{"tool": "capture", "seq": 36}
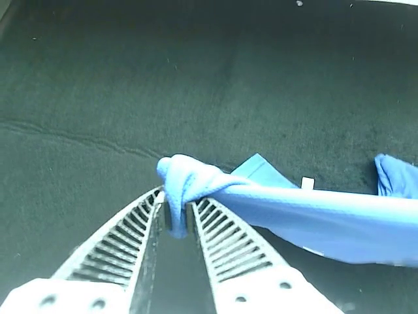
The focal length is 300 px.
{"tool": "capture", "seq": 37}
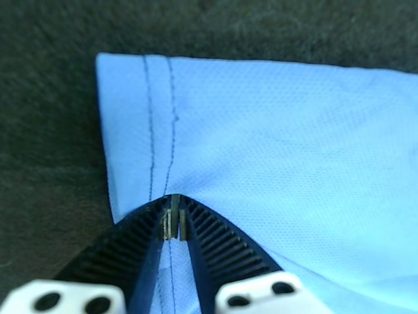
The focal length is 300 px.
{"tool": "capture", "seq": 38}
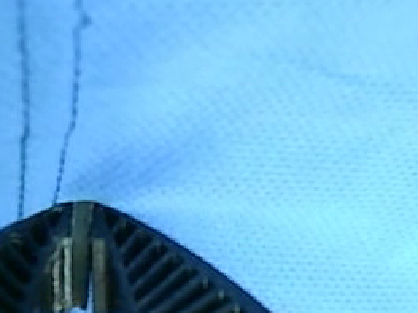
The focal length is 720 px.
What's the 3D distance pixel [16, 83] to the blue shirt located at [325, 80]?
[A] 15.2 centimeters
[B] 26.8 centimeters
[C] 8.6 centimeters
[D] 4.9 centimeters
[D]
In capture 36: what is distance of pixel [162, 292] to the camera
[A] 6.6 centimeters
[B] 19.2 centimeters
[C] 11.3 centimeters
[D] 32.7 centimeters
[D]
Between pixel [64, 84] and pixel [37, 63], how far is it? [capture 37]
1.1 centimeters
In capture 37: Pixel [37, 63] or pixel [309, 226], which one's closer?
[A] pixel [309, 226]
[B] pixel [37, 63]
[B]
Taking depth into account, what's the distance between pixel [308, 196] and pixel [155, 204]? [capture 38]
2.7 centimeters
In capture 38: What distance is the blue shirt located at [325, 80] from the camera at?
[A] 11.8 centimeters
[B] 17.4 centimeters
[A]
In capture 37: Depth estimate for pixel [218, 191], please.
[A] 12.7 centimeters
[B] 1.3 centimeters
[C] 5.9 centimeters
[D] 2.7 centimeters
[A]
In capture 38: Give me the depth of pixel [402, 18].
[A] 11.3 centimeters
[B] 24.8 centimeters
[A]
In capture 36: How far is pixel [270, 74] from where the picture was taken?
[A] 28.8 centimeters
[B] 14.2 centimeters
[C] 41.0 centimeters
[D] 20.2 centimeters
[C]
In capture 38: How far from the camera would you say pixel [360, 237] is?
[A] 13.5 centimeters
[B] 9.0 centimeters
[A]
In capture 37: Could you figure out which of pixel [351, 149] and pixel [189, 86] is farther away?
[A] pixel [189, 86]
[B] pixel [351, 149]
[B]
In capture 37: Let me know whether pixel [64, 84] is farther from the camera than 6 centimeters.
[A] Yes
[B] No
[A]
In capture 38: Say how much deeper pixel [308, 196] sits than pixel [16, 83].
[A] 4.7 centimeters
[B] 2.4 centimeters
[B]
